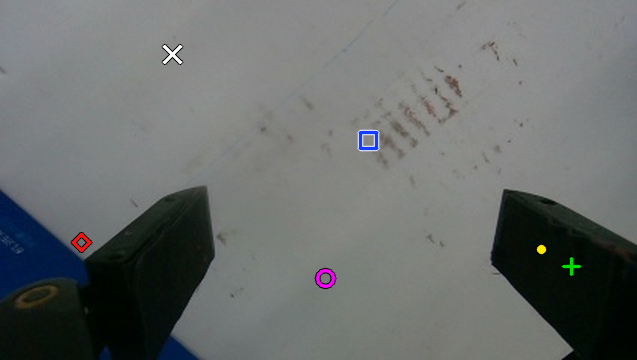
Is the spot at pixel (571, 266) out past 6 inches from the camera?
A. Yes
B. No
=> B
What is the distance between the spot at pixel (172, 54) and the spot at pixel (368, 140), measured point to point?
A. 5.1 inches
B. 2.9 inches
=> A
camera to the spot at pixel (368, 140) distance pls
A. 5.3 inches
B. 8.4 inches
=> B
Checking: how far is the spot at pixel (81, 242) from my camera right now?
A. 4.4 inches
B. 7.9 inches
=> B
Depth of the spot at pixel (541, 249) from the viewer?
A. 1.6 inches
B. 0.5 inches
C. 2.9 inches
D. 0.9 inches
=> C
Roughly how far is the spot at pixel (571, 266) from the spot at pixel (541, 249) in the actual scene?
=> 0.3 inches
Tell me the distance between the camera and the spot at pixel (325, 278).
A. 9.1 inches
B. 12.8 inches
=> A
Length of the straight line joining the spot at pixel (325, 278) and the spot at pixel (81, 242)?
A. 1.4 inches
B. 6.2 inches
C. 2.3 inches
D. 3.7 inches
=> B
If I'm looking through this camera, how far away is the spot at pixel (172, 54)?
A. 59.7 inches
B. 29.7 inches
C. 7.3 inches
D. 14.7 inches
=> C
